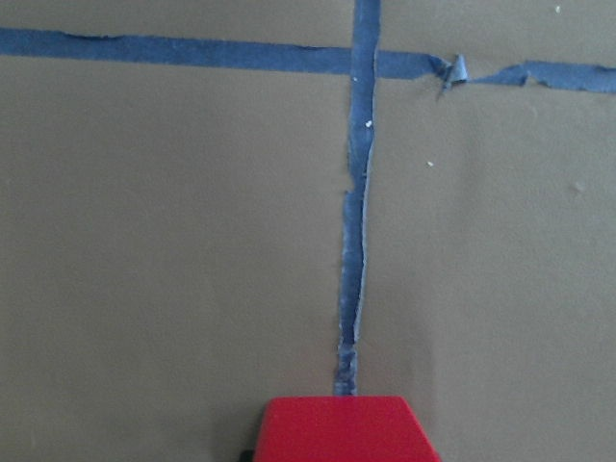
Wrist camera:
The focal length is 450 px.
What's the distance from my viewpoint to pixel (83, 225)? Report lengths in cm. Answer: Somewhere near 16.1 cm.
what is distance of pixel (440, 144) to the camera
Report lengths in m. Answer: Roughly 0.164 m.
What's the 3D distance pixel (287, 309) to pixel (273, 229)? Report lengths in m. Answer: They're about 0.029 m apart.
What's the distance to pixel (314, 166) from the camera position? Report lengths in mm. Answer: Close to 163 mm.
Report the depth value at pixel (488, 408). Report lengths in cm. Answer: About 16.3 cm from the camera.
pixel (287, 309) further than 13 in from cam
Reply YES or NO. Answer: NO
